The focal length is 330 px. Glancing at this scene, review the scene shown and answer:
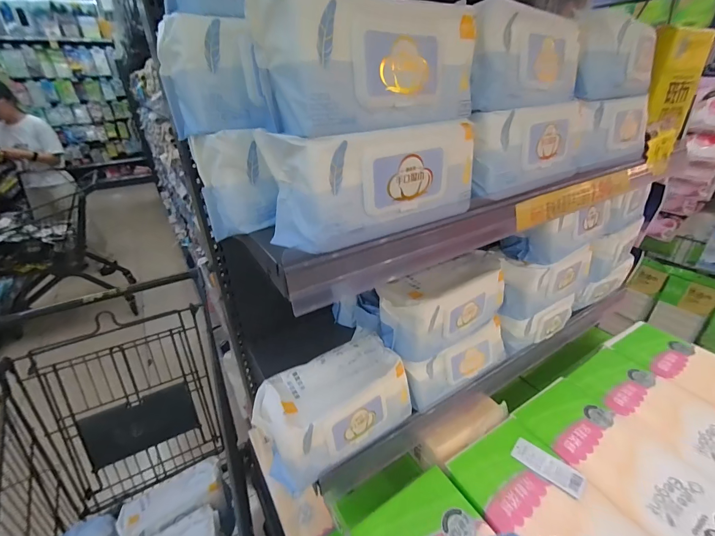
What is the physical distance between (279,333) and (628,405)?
66.6 cm

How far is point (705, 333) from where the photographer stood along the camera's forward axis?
1.607m

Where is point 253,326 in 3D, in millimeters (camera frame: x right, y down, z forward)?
(-217, 122, 697)

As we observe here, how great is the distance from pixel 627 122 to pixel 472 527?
612mm

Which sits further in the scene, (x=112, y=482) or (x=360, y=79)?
(x=112, y=482)

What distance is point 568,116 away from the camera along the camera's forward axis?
422 mm

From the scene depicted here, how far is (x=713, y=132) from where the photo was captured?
131.4 centimetres

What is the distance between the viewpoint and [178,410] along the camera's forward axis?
0.997 metres

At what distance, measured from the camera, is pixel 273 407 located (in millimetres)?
431

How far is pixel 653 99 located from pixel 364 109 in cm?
57.9

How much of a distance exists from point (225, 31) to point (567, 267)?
1.923ft

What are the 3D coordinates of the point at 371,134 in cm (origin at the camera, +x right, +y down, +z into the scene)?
(1.2, -11.4, 28.4)

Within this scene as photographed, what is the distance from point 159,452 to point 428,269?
97.7 cm

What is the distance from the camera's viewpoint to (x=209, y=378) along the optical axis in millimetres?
1030

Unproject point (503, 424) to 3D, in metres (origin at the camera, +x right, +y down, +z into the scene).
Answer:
(0.243, 0.260, 0.556)

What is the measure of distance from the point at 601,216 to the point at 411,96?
0.481 m

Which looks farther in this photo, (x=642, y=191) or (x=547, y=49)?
(x=642, y=191)

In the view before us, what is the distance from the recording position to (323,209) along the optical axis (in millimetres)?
288

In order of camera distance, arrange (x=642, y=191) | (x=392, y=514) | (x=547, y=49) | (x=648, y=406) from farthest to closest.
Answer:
(x=642, y=191), (x=648, y=406), (x=392, y=514), (x=547, y=49)

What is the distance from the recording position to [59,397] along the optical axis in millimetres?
857

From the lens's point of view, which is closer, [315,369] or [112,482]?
[315,369]

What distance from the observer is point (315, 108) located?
257 mm

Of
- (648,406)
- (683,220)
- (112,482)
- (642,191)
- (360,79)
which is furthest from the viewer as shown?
(683,220)
